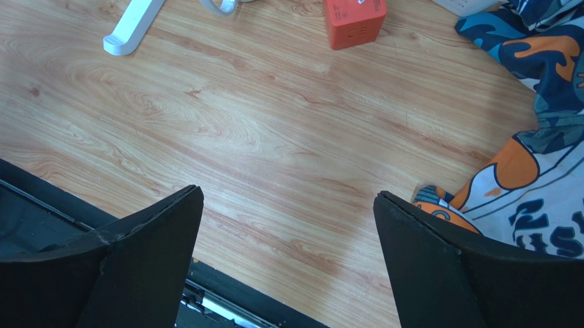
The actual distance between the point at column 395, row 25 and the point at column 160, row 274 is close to 382 mm.
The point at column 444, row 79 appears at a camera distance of 352 mm.
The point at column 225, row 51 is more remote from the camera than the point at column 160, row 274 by 298 mm.
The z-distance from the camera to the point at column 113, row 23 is 434 mm.
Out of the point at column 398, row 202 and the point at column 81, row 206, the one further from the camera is the point at column 81, row 206.
